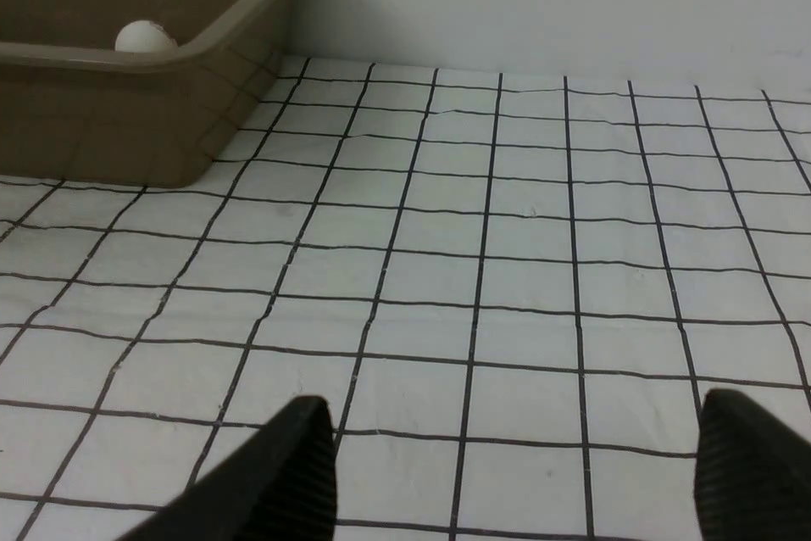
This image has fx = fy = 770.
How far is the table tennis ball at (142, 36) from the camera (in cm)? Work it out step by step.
Real span ≈ 3.0 cm
Edges: (118, 36), (169, 36)
Span in the image = 169 - 118 = 51 px
Distance from the camera = focal length * real span / span in the image = 770 * 3.0 / 51 = 45.3 cm
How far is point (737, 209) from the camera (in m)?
0.437
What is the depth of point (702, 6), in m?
0.537
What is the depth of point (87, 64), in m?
0.358
